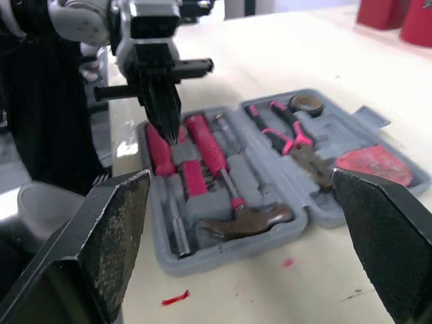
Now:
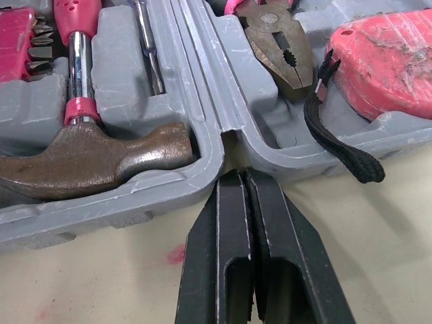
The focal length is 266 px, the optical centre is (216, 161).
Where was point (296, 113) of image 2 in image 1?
[328, 197]
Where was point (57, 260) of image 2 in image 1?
[238, 270]
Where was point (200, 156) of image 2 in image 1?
[296, 217]
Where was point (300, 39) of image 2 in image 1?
[321, 164]
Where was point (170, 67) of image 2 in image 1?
[269, 181]
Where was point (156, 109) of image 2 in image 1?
[268, 200]
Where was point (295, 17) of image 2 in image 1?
[316, 153]
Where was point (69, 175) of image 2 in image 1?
[249, 227]
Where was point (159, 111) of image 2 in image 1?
[269, 201]
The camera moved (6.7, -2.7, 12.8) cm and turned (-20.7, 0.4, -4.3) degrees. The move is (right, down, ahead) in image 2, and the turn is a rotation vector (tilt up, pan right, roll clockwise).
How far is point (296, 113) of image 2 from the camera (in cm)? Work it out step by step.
Same point in image 1: (328, 197)
Lens distortion: small
Corrected for the turn = (328, 197) rotated by (20.7, -0.4, 4.3) degrees = (328, 108)
Shift in x = 328 - 296 = 32 px
Pixels from centre = 328 - 216 = 112 px
Depth = (focal length * move right - pixels from centre * move ahead) / shift = (266 * 6.7 - 112 * 12.8) / 32 = (1782.2 - 1433.6) / 32 = 348.6 / 32 = 10.9 cm
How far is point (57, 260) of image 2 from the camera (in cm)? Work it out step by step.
Same point in image 1: (238, 270)
Lens distortion: small
Corrected for the turn = (238, 270) rotated by (20.7, -0.4, 4.3) degrees = (230, 170)
Shift in x = 230 - 57 = 173 px
Pixels from centre = 230 - 216 = 14 px
Depth = (focal length * move right - pixels from centre * move ahead) / shift = (266 * 6.7 - 14 * 12.8) / 173 = (1782.2 - 179.2) / 173 = 1603 / 173 = 9.3 cm
